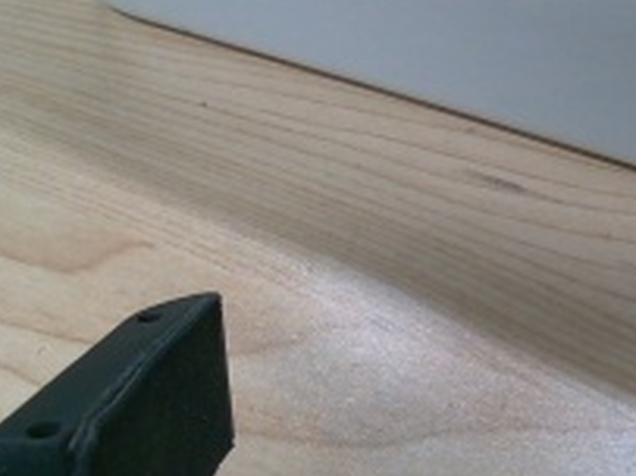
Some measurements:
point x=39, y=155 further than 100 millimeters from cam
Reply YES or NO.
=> YES
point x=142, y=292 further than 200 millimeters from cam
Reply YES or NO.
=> NO
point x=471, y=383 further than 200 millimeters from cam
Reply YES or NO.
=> NO
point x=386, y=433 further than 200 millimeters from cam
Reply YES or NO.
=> NO
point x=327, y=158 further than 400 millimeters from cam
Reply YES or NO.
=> NO
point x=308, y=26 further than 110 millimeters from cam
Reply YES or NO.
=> YES
